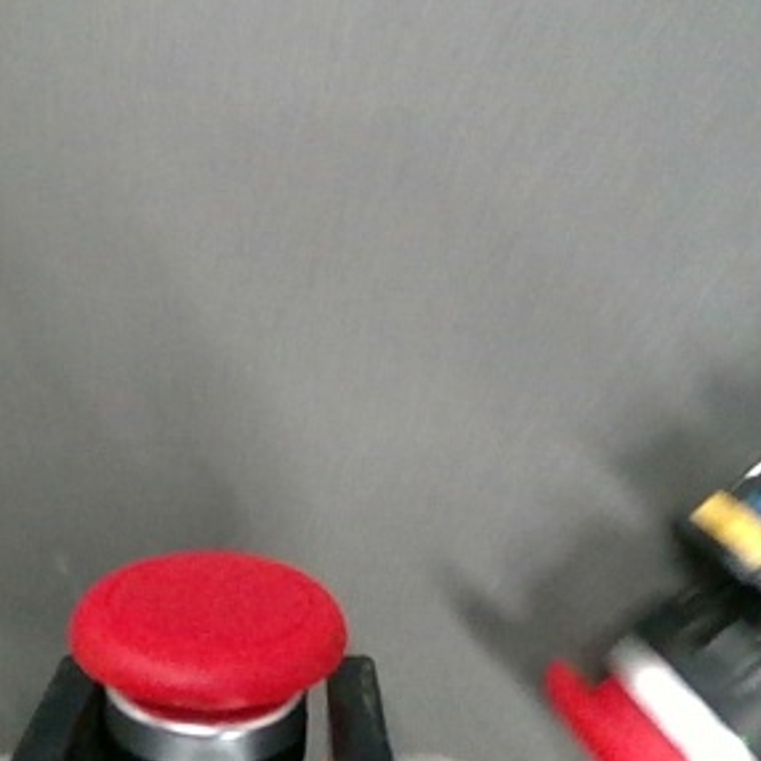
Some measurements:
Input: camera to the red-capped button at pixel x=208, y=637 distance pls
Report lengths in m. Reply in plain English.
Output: In this image, the depth of the red-capped button at pixel x=208, y=637 is roughly 0.137 m.
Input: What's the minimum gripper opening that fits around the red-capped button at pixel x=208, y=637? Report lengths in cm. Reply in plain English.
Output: The width across the red-capped button at pixel x=208, y=637 works out to 3.7 cm.
